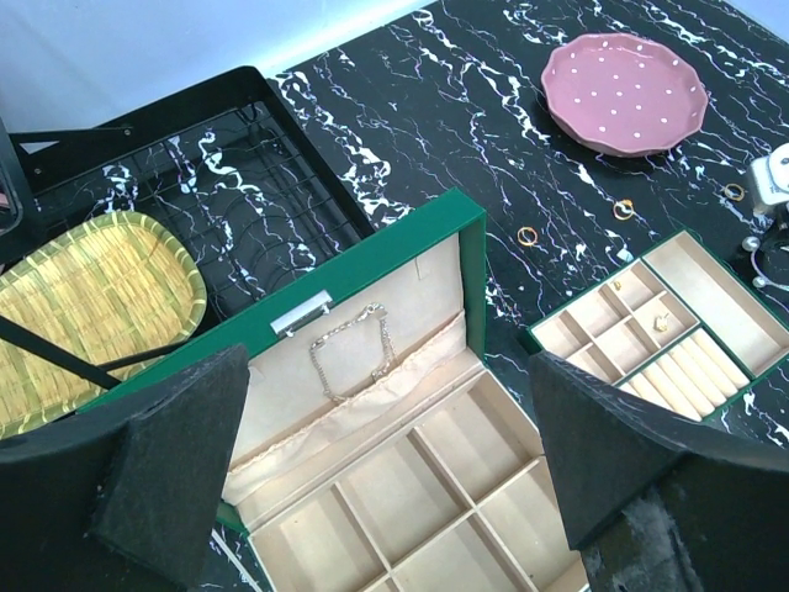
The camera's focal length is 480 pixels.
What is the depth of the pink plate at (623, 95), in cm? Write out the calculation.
Real span ≈ 19.4 cm
Edges: (544, 71), (702, 120)
Span in the image = √((702 − 544)² + (120 − 71)²) = 165 px
Distance = focal length × real span ÷ span in the image = 480 × 19.4 ÷ 165 = 56.4 cm
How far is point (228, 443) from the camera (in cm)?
13.1
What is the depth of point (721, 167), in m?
0.559
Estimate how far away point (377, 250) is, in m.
0.259
